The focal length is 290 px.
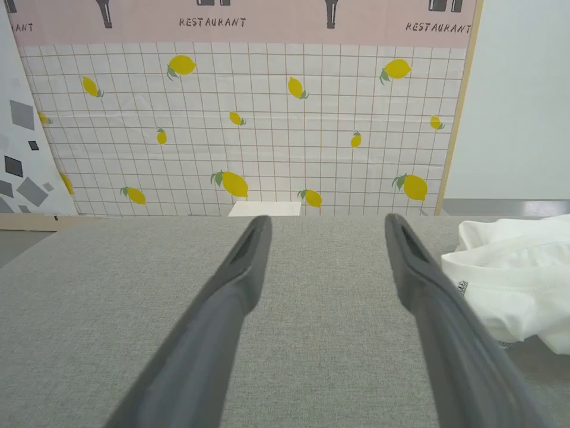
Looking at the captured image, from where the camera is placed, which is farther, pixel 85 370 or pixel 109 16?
pixel 109 16

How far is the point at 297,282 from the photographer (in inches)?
12.30

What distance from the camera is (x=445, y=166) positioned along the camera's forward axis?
861 millimetres

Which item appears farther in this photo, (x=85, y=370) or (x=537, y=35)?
(x=537, y=35)

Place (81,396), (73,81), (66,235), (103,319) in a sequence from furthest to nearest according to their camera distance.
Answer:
(73,81)
(66,235)
(103,319)
(81,396)

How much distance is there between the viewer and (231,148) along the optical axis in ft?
3.007

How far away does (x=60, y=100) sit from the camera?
2.936ft

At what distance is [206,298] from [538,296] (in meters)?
0.251

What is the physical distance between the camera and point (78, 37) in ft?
2.630

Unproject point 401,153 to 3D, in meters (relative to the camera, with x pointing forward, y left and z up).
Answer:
(0.860, -0.359, 0.189)

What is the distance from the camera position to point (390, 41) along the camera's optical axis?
726 millimetres

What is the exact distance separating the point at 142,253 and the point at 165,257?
36mm

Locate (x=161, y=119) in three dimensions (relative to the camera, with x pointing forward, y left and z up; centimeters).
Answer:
(89.5, 36.8, 28.4)

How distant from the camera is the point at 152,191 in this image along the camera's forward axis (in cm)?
102.7

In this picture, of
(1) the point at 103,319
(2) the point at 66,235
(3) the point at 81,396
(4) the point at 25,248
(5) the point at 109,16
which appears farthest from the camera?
(4) the point at 25,248

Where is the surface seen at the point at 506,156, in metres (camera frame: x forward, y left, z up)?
(0.982, -0.823, 0.216)

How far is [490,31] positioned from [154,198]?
48.10 inches

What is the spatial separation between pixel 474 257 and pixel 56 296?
432 millimetres

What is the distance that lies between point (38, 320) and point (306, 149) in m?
0.731

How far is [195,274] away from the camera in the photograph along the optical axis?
0.336m

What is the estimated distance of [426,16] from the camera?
0.689 metres

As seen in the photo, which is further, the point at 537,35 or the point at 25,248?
the point at 25,248

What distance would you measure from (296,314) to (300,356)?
4.3 cm
